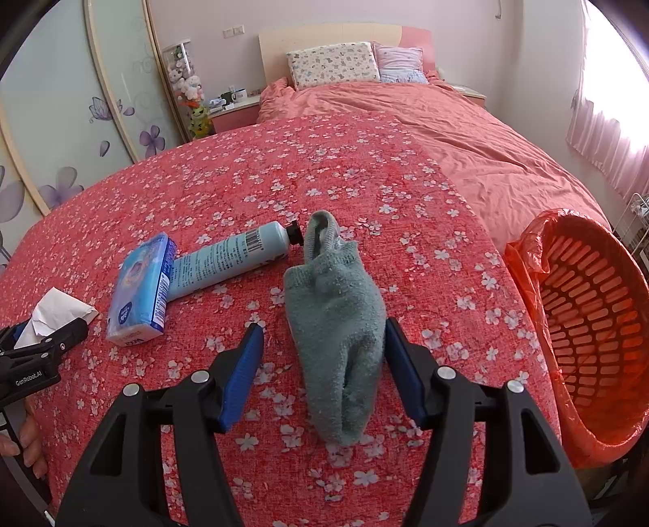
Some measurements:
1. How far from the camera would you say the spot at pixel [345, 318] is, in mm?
101 mm
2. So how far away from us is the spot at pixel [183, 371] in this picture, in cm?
11.6 cm
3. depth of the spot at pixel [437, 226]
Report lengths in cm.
16.7 cm
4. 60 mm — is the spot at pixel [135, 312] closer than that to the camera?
nope
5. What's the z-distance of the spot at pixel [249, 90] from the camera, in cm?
166.2 cm
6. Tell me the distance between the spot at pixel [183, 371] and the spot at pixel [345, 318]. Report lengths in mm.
97 mm
